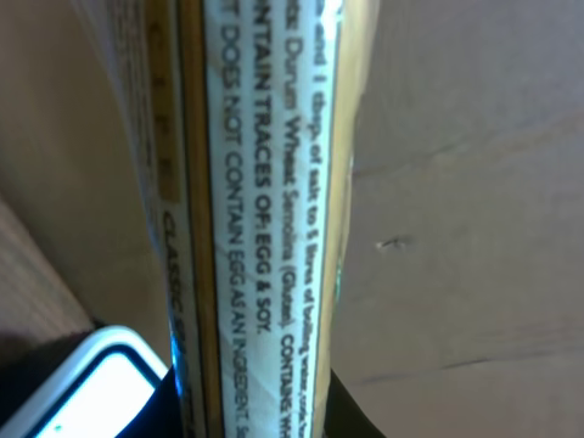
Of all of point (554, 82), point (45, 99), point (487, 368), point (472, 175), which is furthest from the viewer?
point (487, 368)

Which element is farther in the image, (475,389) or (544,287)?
(475,389)

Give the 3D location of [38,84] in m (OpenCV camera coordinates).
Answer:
(-0.155, -0.082, 0.227)

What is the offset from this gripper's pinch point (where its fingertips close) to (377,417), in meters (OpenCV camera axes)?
(0.070, 0.111, 0.198)

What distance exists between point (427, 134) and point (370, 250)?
72 millimetres

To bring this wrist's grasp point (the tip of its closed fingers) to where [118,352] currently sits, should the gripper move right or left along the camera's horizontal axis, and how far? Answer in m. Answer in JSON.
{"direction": "left", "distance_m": 0.078}

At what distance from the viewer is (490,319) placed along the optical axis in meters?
0.237

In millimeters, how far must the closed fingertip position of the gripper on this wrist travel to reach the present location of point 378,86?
147

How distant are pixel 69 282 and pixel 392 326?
0.743ft

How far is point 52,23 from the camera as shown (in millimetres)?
209

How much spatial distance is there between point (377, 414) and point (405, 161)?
19.1 cm

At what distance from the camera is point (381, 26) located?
18.1 cm

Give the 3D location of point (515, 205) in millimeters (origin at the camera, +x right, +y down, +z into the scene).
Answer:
(111, -7, 206)

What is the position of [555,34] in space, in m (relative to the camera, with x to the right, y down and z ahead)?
(0.109, -0.076, 0.171)

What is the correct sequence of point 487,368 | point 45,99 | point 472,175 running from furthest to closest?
point 487,368 → point 45,99 → point 472,175

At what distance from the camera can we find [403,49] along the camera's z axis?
184 millimetres

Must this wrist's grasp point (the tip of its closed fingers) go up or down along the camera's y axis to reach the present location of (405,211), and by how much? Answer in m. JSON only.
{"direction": "up", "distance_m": 0.039}

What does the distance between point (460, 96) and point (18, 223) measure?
277 millimetres

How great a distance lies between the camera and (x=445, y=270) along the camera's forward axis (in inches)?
9.02

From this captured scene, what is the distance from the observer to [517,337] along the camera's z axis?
239 millimetres

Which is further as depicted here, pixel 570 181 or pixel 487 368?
pixel 487 368

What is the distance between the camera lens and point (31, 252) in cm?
25.5

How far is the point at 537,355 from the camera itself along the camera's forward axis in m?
0.243

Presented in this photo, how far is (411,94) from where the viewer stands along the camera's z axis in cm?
19.2

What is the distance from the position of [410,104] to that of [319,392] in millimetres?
162

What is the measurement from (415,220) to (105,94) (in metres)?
0.190
